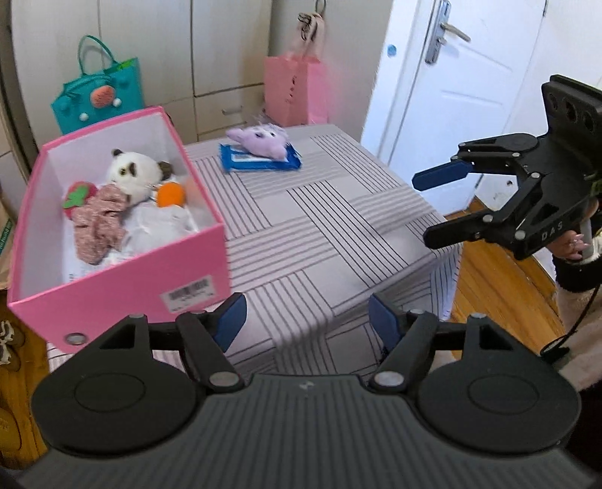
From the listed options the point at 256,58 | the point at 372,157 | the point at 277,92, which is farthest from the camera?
the point at 256,58

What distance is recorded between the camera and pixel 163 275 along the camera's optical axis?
0.656ft

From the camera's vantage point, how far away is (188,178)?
291 millimetres

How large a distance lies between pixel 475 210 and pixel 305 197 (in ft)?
4.932

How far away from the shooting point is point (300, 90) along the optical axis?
0.841m

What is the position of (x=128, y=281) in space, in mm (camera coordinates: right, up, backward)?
(-134, -37, -181)

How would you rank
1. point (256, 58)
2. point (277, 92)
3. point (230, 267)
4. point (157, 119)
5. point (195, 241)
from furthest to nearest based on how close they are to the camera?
point (256, 58) → point (277, 92) → point (157, 119) → point (230, 267) → point (195, 241)

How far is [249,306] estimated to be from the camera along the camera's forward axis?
0.931 ft

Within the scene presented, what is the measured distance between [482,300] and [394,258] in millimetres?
1098

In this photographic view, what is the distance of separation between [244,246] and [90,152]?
0.286 meters

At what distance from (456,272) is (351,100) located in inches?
23.57

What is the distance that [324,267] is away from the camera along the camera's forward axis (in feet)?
1.093

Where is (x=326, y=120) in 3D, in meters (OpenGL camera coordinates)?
(0.073, 0.376, -0.897)

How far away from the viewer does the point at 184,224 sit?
29.5 cm

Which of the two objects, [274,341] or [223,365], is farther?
[274,341]

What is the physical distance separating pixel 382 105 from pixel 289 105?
0.349 metres

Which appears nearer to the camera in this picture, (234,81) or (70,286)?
(70,286)

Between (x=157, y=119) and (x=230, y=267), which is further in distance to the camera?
(x=157, y=119)

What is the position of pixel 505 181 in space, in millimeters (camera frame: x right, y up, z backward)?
(1116, 279, -1255)

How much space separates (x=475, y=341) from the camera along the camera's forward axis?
0.231 feet

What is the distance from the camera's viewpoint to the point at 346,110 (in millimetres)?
811

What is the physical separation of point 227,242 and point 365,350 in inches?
8.72

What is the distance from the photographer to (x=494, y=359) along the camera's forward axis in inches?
2.29
